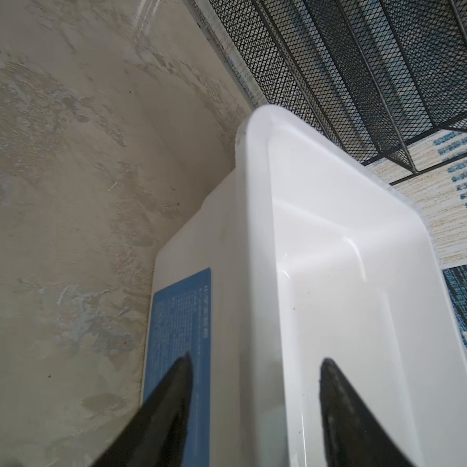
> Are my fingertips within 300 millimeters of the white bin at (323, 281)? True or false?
True.
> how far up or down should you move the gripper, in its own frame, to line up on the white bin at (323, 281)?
Down by 95 millimeters.
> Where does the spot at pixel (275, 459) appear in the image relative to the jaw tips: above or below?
Below.
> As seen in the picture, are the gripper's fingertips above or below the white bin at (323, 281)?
Below.
